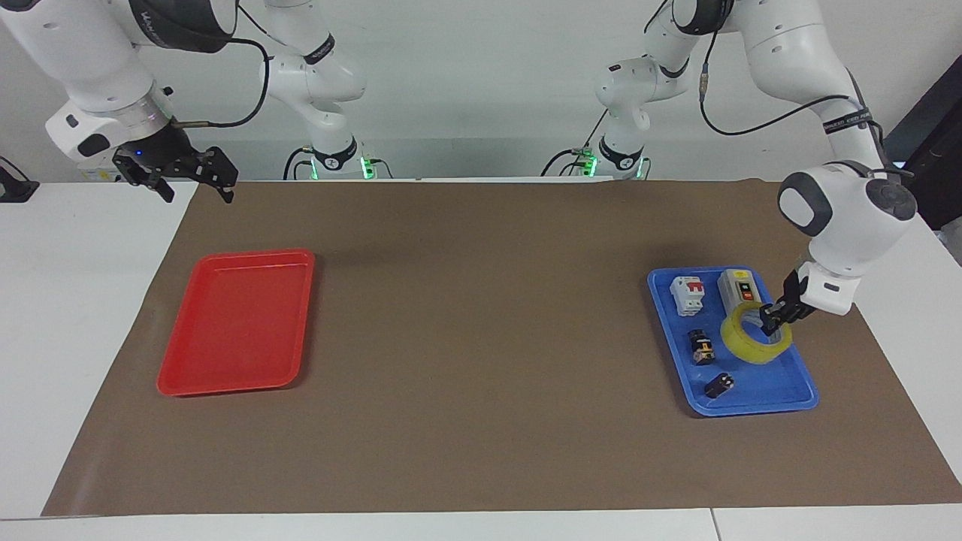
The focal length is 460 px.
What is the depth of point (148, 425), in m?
0.852
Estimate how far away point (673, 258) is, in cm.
110.4
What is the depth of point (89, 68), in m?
0.479
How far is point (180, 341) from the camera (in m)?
0.935
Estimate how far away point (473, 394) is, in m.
0.900
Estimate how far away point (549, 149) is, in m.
1.948
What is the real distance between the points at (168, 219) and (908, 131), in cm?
289.8
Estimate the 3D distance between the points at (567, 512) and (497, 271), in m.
0.515
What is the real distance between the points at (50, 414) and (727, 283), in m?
1.377
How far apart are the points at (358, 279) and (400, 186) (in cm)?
31.5
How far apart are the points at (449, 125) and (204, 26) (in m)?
1.370
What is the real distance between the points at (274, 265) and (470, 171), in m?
1.153
